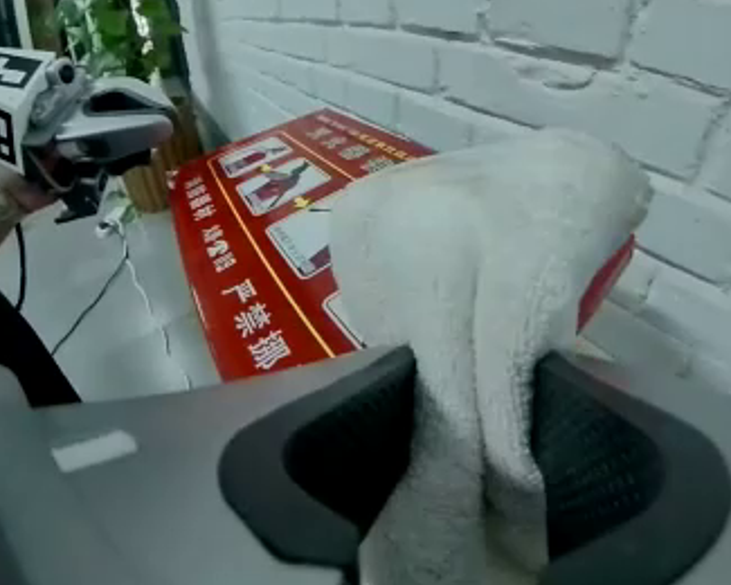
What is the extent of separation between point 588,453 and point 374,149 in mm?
261

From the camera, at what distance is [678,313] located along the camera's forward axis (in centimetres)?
19.5

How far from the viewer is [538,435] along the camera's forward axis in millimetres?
96

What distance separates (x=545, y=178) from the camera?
0.090 metres

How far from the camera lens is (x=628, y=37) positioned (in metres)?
0.118

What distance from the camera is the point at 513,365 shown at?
96mm

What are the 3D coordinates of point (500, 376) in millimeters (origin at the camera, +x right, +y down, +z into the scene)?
(38, 26, 98)

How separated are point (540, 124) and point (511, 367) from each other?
20.5 cm

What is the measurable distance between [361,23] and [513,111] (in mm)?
244

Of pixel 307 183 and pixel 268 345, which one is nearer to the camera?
pixel 268 345

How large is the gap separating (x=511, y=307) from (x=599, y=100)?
17.6cm

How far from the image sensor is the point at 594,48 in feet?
0.458

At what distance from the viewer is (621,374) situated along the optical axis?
0.242 feet

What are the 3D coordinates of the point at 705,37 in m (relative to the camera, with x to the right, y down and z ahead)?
(0.170, -0.124, 0.082)

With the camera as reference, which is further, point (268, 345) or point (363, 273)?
point (268, 345)

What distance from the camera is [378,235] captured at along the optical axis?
0.119 metres

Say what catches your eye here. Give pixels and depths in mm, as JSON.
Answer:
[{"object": "red lid", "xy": [253, 228], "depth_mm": 228}, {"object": "cloth", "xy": [486, 295], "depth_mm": 98}]

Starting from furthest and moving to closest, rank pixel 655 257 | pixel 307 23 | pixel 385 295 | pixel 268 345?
pixel 307 23 → pixel 655 257 → pixel 268 345 → pixel 385 295
